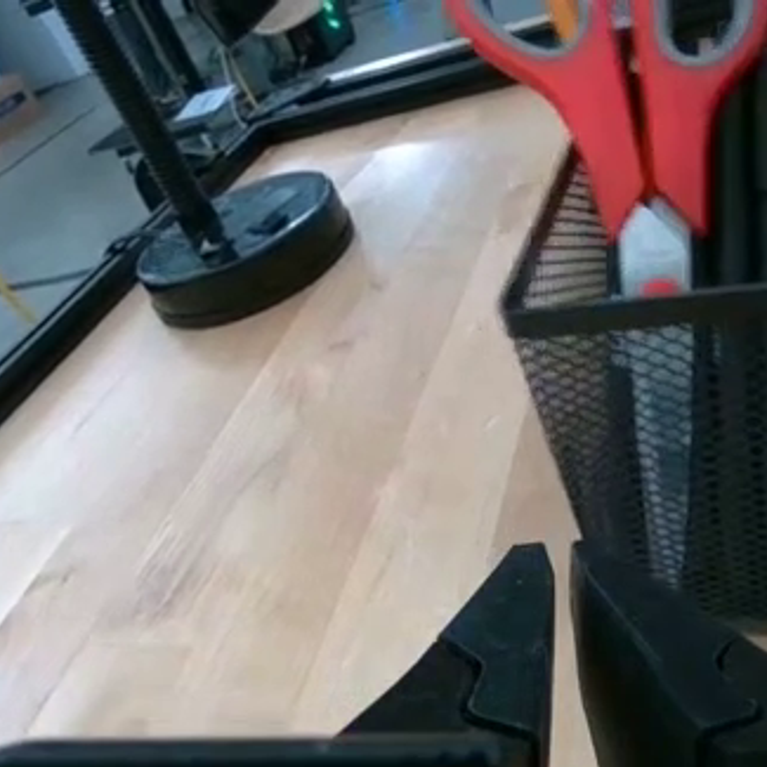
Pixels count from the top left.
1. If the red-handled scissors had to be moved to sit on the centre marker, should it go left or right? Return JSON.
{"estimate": "left"}
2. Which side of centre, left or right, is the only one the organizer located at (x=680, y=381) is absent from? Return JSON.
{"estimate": "left"}
